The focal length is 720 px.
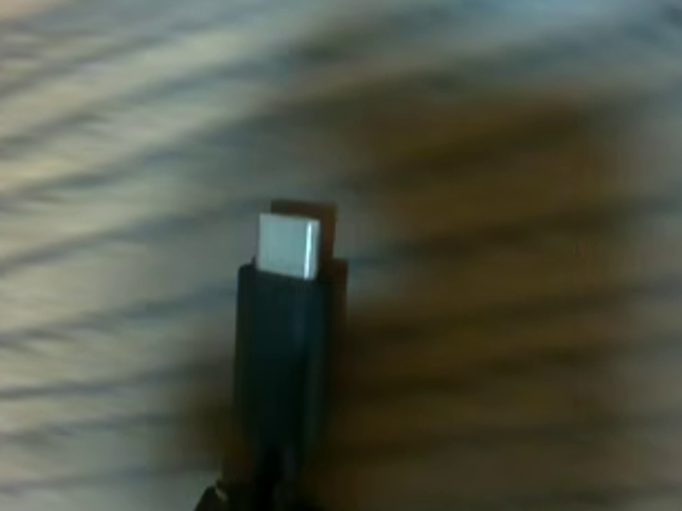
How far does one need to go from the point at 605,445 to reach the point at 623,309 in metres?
0.02

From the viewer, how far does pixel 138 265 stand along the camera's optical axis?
9.6 centimetres

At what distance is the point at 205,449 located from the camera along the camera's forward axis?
0.10m

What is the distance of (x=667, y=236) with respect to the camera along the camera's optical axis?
0.09 m

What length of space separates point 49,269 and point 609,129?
0.243 ft

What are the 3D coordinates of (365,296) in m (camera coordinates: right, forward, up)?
(0.003, 0.092, -0.005)

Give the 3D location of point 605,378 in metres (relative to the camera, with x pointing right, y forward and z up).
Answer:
(0.032, 0.090, -0.015)

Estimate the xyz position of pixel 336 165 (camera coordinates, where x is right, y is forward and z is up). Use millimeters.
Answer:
(-1, 90, 11)

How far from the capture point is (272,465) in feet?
0.30

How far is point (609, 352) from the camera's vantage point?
0.09 metres

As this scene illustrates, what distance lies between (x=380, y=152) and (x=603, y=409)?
0.04 metres

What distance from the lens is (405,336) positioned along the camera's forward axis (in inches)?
3.64

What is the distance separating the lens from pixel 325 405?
9.3cm

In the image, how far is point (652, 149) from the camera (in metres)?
0.09

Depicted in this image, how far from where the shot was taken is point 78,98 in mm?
93
